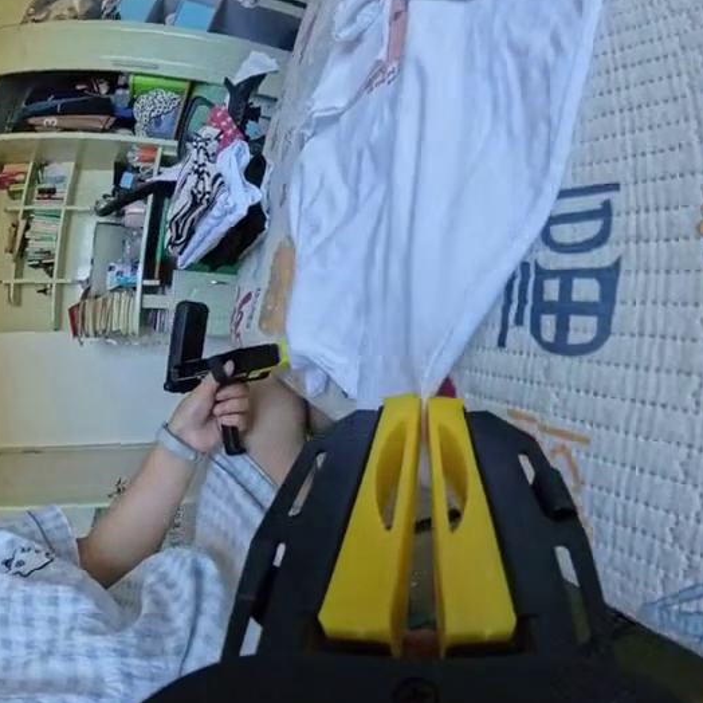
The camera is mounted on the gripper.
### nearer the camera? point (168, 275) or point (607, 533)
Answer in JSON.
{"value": "point (607, 533)"}

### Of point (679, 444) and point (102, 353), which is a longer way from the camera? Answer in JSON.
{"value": "point (102, 353)"}

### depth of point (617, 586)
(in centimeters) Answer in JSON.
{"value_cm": 11}

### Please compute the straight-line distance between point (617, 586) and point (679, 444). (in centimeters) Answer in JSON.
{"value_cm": 7}

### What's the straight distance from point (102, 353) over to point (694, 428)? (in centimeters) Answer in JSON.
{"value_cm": 279}

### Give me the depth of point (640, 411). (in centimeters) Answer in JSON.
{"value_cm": 11}

